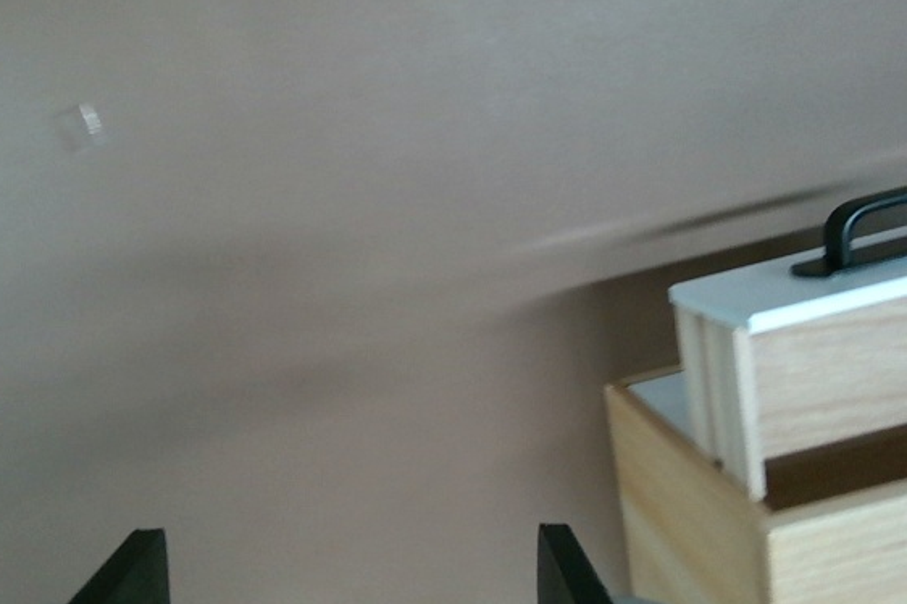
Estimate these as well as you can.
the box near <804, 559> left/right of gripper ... right
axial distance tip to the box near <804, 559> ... 15cm
